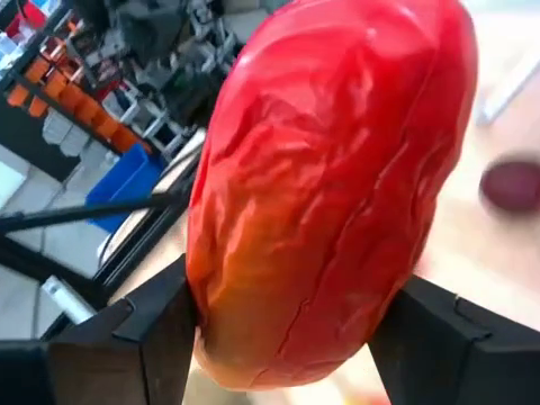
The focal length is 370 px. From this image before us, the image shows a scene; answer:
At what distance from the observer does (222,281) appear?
78mm

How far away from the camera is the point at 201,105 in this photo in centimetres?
58.8

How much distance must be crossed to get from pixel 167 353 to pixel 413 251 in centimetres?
5.4

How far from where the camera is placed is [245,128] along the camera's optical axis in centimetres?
6.9

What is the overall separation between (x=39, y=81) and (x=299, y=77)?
265.9cm

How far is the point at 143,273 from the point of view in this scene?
0.594 metres

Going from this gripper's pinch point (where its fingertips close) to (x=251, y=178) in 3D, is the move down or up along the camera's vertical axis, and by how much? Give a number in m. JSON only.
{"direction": "up", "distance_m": 0.024}

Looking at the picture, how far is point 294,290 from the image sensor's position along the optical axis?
0.249 ft

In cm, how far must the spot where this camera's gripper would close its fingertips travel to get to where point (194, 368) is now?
29.8

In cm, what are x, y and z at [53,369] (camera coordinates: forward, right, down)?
(3.5, -2.2, 1.7)

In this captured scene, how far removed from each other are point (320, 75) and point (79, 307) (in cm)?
60.1

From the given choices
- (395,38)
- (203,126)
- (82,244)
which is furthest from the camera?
(82,244)

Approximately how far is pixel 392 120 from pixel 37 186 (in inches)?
186.13

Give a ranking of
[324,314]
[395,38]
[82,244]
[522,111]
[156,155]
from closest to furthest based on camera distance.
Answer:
[395,38] → [324,314] → [522,111] → [156,155] → [82,244]

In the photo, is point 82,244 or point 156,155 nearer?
point 156,155

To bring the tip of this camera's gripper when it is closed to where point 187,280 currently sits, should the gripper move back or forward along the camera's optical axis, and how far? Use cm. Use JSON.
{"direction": "back", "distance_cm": 2.4}

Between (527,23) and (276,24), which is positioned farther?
(527,23)

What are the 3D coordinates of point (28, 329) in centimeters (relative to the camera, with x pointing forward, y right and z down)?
(274.1, -192.6, 101.1)

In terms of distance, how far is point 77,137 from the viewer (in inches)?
95.75

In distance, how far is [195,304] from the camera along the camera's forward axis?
88mm

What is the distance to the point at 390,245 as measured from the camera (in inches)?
2.91

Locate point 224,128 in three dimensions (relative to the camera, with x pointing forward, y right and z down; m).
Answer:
(0.072, -0.009, -0.015)

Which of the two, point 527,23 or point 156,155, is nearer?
point 527,23

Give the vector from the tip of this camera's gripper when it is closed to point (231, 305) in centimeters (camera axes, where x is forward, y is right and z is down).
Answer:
(-3.0, -1.0, 0.4)

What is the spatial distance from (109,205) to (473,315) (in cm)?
57.2

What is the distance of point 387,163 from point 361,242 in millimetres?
16

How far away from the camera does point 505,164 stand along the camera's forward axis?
0.287 meters
